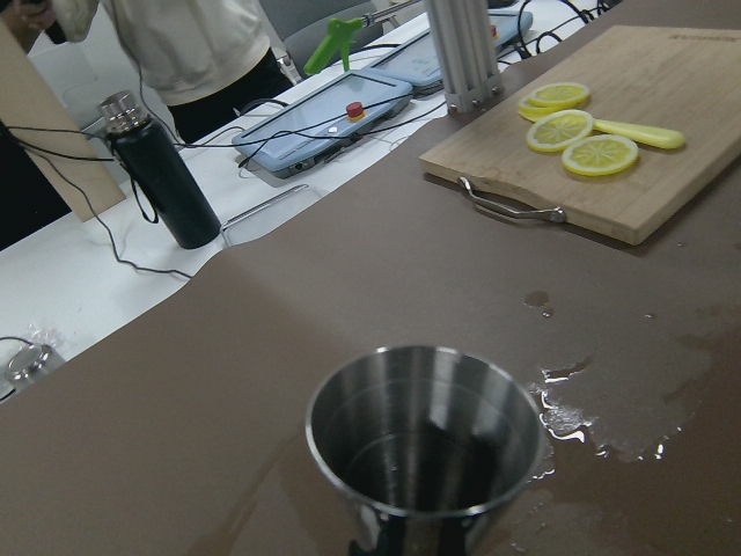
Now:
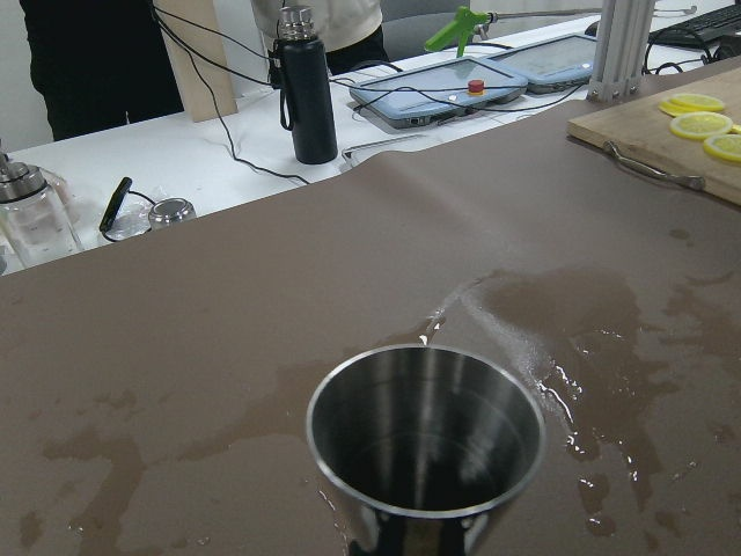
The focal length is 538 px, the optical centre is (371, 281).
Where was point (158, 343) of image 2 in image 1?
out of view
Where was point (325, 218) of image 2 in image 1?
[152, 364]
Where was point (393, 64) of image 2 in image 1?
[277, 98]
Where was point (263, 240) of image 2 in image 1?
[80, 416]
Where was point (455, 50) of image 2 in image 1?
[341, 62]
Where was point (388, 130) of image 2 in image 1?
[274, 182]
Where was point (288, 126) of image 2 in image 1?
[154, 220]
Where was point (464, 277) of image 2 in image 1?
[289, 427]
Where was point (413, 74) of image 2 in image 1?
[298, 106]
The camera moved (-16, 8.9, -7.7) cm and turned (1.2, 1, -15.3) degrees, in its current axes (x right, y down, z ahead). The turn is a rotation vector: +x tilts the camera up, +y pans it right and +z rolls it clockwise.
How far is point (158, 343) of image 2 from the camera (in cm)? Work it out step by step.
In image 1: out of view, so can't triangulate
Depth ≈ 39.8 cm
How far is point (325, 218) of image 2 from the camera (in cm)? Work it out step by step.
In image 1: (152, 364)
Lens distortion: small
Corrected for the turn = (152, 364) rotated by (-1.2, -1, 15.3) degrees = (125, 313)
Disparity in x = 125 − 325 = -200 px
Pixels from centre = 125 − 371 = -246 px
Depth = (focal length × move right − pixels from centre × move ahead) ÷ disparity = (538 × (-16) − (-246) × (-7.7)) ÷ (-200) = (-8608 − 1894.2) ÷ (-200) = -10502.2 ÷ (-200) = 52.5 cm
